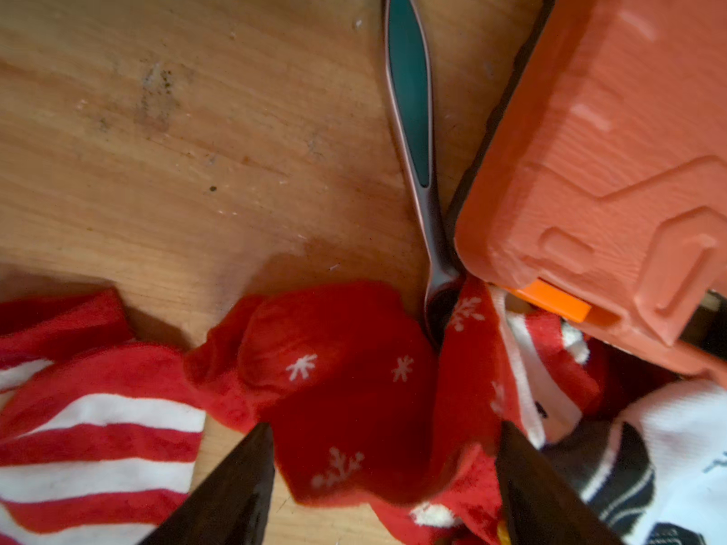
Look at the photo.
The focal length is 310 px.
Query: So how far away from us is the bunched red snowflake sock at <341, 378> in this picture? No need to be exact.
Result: 11 cm
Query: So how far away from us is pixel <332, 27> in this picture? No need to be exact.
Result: 12 cm
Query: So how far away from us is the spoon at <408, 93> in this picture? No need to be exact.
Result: 12 cm
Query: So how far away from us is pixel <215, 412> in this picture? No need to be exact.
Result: 12 cm
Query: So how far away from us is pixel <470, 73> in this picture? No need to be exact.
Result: 13 cm
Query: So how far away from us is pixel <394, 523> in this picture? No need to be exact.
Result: 18 cm
